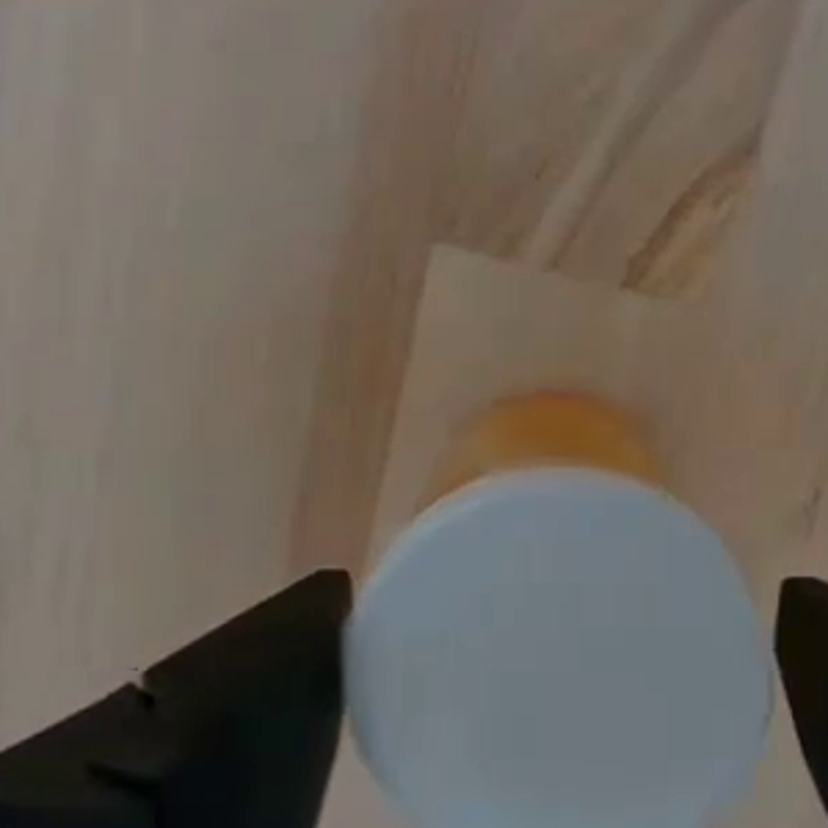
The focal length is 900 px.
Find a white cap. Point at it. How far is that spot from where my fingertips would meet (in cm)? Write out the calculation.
Where the fingertips would meet: pixel (580, 626), depth ≈ 11.0 cm
White cap: pixel (561, 666), depth ≈ 9.1 cm
Forward = object depth − fingertip depth = 9.1 − 11.0 = -1.9 cm
Right of the fingertips ≈ -0.4 cm
Down from the fingertips ≈ 0.1 cm
Total distance = √(forward² + right² + down²) = √((-1.9)² + (-0.4)² + 0.1²) = 1.9 cm
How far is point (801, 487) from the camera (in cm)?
15.7
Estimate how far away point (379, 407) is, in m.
0.16
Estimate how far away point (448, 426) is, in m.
0.16
